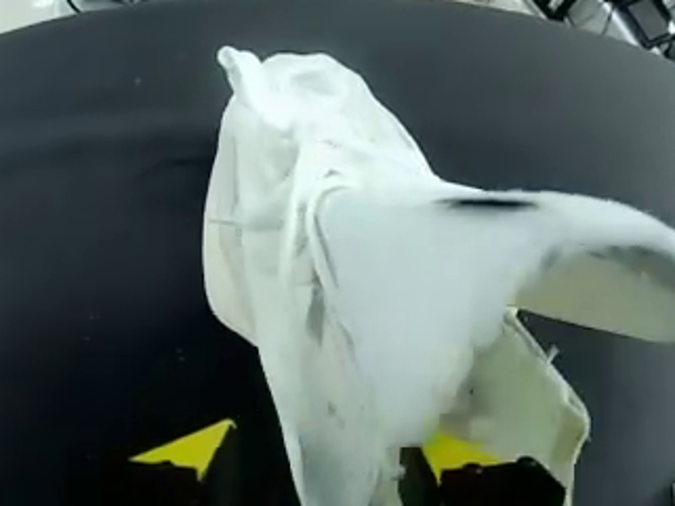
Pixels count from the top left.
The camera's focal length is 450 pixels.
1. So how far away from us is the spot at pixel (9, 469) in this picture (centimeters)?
14.0 cm
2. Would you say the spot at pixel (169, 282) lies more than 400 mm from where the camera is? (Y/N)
N
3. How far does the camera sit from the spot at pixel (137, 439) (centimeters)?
16.2 cm
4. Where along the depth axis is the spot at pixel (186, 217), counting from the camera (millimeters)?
199 mm
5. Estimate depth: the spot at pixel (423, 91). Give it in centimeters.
26.2 cm
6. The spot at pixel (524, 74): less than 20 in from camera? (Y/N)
Y
